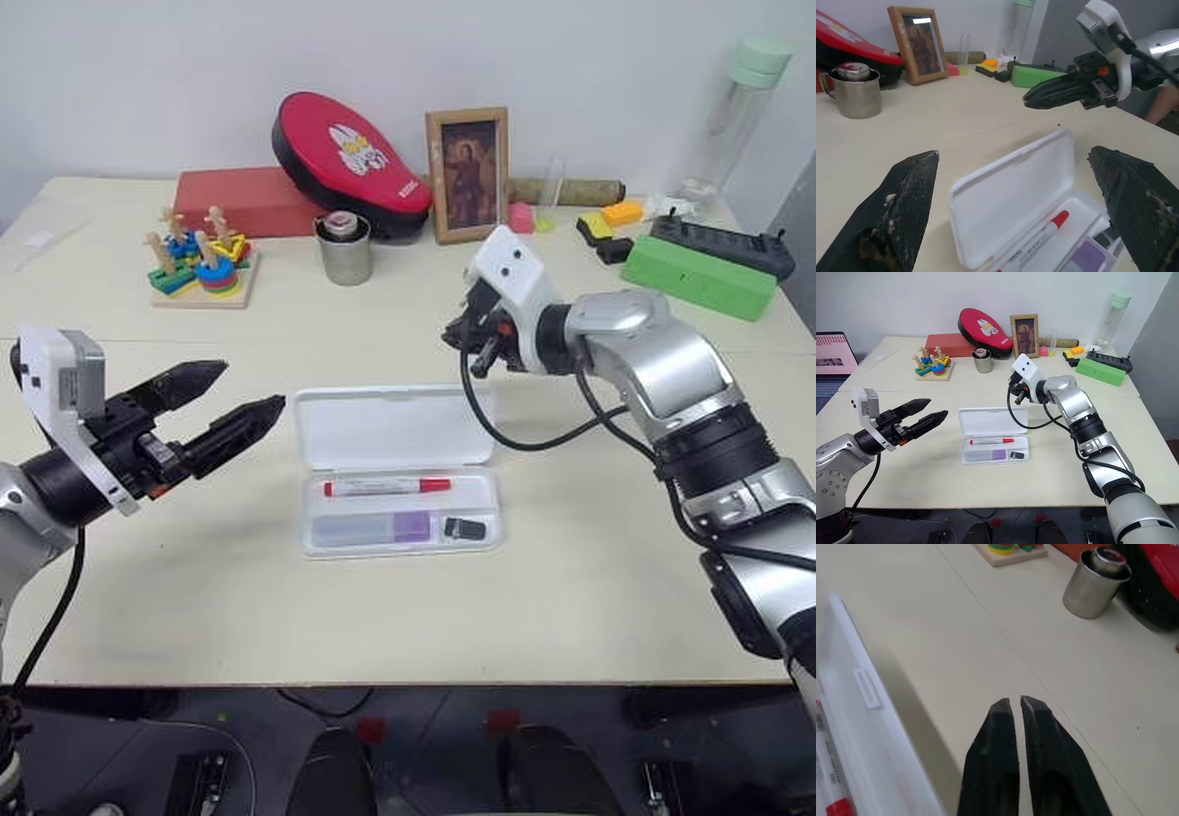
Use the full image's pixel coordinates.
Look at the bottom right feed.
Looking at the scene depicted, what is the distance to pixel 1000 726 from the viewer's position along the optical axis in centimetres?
7.4

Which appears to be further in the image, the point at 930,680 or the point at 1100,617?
the point at 1100,617

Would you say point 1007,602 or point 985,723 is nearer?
point 985,723

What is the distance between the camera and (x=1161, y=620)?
1.168ft

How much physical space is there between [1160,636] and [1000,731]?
0.417 metres

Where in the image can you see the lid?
(868,731)

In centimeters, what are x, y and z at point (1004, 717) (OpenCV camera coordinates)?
(0.3, 1.3, 7.8)

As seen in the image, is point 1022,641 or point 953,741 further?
point 1022,641

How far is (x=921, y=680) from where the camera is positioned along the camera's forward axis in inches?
9.40

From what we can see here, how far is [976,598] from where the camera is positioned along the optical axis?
33.5 centimetres

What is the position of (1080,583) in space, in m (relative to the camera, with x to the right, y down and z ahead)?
(0.122, -0.142, 0.323)

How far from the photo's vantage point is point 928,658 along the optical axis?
255 millimetres

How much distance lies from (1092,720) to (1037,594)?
22.6cm

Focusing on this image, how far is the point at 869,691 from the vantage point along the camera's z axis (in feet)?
0.403

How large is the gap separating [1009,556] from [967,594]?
0.129 metres

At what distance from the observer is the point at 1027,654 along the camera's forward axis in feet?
0.957

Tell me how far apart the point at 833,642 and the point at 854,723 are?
0.065 metres

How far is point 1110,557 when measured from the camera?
0.309 m
